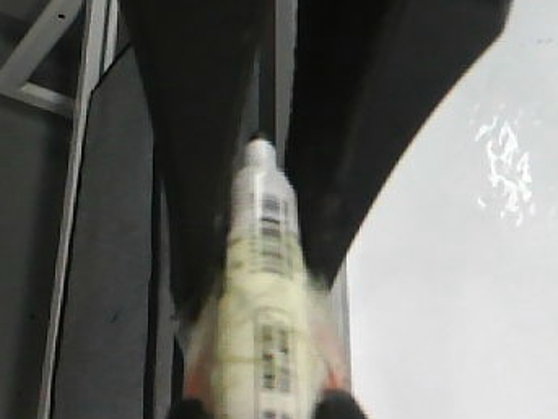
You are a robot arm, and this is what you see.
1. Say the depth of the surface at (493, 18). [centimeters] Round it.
Approximately 13 cm.
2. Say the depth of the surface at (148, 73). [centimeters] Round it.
Approximately 12 cm.
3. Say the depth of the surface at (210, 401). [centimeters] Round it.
Approximately 11 cm.
